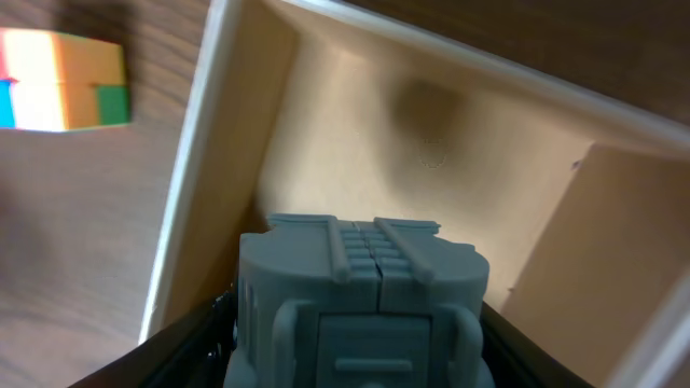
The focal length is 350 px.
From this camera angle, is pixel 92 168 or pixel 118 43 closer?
pixel 118 43

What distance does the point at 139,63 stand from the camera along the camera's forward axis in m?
0.217

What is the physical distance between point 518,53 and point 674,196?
10.4 cm

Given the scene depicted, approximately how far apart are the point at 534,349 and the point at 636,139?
127 millimetres

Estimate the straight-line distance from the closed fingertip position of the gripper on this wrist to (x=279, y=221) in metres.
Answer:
0.032

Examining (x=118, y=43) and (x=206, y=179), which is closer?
(x=206, y=179)

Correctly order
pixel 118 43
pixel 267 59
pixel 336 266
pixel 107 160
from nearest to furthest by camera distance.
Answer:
pixel 336 266
pixel 267 59
pixel 118 43
pixel 107 160

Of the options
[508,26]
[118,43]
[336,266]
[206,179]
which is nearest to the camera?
[336,266]

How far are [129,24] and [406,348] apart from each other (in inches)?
9.54

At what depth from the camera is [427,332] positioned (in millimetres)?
67

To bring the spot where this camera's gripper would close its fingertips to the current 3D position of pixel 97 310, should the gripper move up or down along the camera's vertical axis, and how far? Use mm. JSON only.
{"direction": "down", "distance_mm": 57}

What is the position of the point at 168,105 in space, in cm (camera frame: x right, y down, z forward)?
(-11.0, -5.6, 22.2)

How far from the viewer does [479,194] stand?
21.5cm

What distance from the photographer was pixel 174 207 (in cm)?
12.6

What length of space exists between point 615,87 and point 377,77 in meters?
0.133

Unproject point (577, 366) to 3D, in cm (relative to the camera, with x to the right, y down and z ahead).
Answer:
(10.4, 7.7, 15.2)

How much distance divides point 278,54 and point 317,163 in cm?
7.0

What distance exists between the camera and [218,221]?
176 millimetres

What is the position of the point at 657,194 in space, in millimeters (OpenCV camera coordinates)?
(131, 1, 144)

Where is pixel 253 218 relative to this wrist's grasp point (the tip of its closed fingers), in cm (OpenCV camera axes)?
(-5.8, -1.8, 13.6)

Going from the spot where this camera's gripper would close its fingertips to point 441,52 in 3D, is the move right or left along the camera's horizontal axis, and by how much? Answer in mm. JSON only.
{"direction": "right", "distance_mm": 31}

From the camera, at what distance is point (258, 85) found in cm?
16.2

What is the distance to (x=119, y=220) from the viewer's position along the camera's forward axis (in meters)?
0.246

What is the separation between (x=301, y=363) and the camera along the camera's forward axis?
0.065 meters

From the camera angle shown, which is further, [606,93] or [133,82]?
[133,82]

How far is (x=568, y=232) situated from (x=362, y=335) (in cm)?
17.7

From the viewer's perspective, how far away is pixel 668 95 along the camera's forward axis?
192 mm
